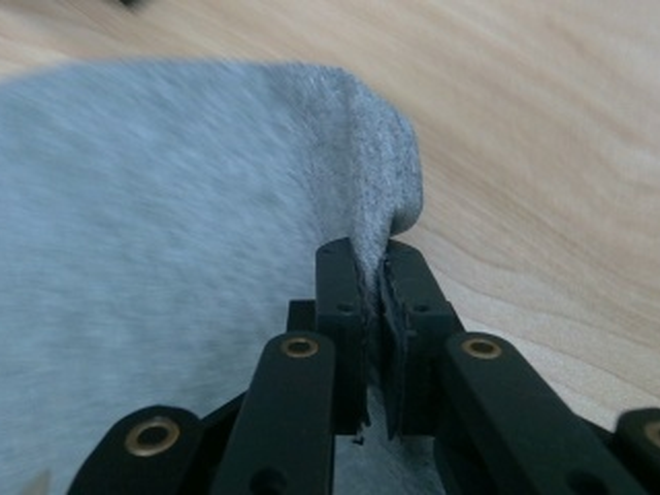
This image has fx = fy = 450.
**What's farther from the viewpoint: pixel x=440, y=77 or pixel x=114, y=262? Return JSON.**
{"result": "pixel x=440, y=77"}

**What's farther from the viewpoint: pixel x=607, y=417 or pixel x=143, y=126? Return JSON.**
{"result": "pixel x=143, y=126"}

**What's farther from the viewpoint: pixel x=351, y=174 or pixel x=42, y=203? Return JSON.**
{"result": "pixel x=42, y=203"}

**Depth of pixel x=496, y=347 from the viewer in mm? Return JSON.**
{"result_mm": 70}

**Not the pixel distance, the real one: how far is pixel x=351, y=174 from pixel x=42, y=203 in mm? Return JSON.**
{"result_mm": 102}

